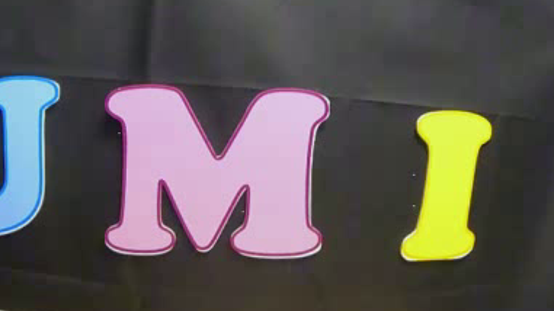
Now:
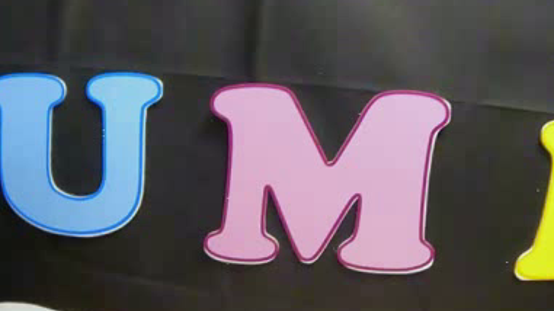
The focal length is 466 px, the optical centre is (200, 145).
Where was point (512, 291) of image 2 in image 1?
[400, 271]
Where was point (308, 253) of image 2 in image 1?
[203, 242]
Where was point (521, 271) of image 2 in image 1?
[407, 252]
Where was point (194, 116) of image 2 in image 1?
[90, 117]
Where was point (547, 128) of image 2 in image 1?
[422, 120]
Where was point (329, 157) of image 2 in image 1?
[217, 152]
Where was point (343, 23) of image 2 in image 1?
[229, 28]
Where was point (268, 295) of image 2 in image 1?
[168, 284]
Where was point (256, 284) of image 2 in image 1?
[156, 273]
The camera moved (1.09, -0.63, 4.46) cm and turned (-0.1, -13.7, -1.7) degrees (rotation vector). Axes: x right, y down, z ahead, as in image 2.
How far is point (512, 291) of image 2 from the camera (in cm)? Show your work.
Same point in image 1: (400, 271)
Lens distortion: too large to triangulate
Depth by eye ~ 61.2 cm
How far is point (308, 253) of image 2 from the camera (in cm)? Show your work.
Same point in image 1: (203, 242)
Lens distortion: too large to triangulate
Depth by eye ~ 69.1 cm
